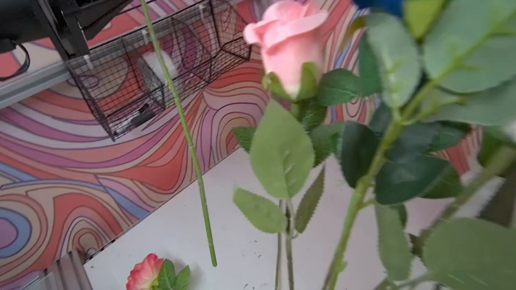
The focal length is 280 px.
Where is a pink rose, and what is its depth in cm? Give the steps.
Location: (287, 33)
Edges: (263, 66), (325, 21)
Span in the image = sqrt((325 - 263)**2 + (66 - 21)**2) = 77 px
Real span ~ 4.4 cm
Distance from the camera = focal length * real span / span in the image = 280 * 4.4 / 77 = 16.0 cm
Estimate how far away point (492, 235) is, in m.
0.11
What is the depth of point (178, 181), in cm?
80.9
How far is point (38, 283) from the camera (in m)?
0.63
